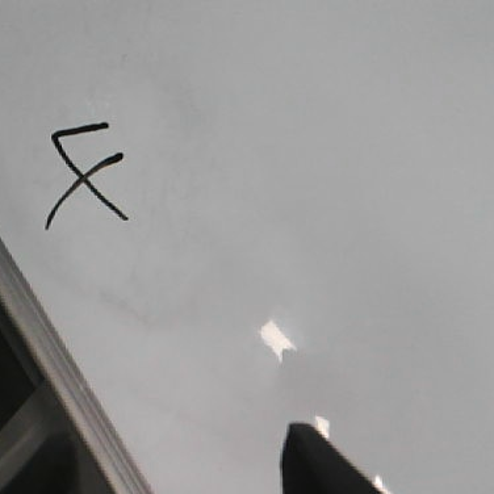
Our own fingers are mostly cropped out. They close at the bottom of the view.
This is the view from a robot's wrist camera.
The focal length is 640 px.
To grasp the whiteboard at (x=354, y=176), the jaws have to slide right.
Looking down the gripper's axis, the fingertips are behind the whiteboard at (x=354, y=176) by 234 mm.
